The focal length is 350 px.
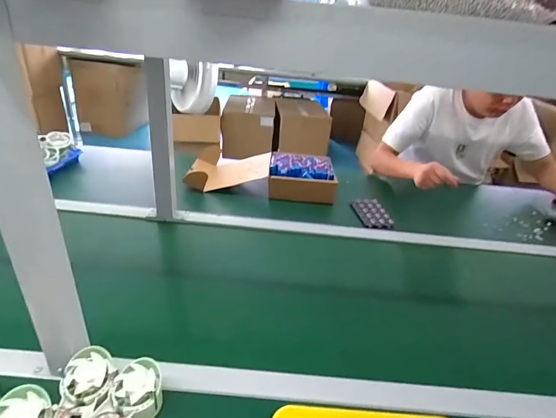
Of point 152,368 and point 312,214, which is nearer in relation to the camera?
point 152,368

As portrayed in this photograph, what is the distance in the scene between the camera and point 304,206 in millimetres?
1028

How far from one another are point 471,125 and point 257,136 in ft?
6.366

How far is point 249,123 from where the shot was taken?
2813 millimetres

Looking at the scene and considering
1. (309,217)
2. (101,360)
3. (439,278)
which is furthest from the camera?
(439,278)

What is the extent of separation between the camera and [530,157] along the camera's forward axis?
125.1cm

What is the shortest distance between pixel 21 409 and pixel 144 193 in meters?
0.726

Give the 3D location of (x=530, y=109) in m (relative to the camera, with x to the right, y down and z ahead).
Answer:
(0.744, -0.292, 1.047)

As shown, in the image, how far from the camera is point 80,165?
111.0 cm

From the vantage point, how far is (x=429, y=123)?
1.161 m

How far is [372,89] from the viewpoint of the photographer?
2599 millimetres

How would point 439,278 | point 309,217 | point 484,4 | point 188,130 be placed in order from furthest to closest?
point 188,130 > point 439,278 > point 309,217 > point 484,4

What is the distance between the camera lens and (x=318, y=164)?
1081mm

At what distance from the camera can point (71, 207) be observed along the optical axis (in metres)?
0.750

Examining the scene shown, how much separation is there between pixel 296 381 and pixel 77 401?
0.295m

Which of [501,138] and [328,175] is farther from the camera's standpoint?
[501,138]

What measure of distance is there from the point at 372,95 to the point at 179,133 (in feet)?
4.660

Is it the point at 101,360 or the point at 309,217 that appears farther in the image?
the point at 309,217

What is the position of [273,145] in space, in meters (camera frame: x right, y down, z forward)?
(-0.033, -0.526, 2.920)

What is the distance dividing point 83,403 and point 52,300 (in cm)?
13.5

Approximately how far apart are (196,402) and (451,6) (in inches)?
21.39

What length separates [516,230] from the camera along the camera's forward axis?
983 millimetres

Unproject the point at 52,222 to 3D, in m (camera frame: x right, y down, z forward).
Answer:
(-0.259, 0.016, 0.407)
